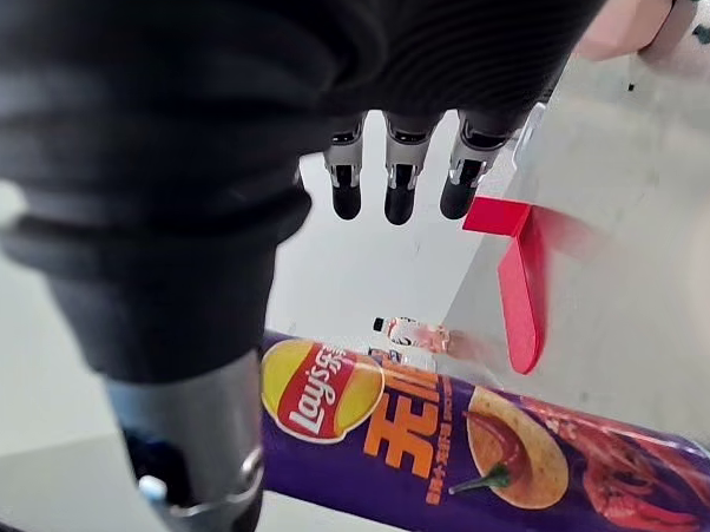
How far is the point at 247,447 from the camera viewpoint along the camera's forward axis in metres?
0.072

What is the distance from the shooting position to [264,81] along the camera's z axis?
0.045m

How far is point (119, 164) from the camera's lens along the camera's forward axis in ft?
0.141

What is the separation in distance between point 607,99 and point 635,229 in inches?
6.71

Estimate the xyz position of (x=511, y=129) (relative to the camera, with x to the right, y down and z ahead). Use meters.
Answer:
(0.048, -0.042, 0.111)

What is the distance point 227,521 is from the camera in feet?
0.241

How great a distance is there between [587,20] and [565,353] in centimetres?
29.1

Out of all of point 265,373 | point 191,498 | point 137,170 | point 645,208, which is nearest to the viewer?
point 137,170

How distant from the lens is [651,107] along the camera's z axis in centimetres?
27.9

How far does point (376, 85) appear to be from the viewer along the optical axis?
0.073 m

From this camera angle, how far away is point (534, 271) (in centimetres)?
39.7

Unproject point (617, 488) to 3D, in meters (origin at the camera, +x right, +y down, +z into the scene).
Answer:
(0.096, 0.082, 0.131)

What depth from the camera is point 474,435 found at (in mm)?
135

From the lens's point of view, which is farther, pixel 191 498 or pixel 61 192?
pixel 191 498

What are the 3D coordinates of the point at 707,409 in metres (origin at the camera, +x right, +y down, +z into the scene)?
(0.167, 0.068, 0.170)

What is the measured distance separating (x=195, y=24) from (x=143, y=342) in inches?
1.74

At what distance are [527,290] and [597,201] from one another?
0.118m

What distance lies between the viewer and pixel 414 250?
0.821 metres

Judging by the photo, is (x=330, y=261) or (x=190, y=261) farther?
(x=330, y=261)

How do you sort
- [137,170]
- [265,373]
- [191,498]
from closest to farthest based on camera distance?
1. [137,170]
2. [191,498]
3. [265,373]

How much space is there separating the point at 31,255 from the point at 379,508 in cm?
13.3

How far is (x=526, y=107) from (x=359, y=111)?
4.0 cm

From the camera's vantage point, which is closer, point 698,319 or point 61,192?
point 61,192
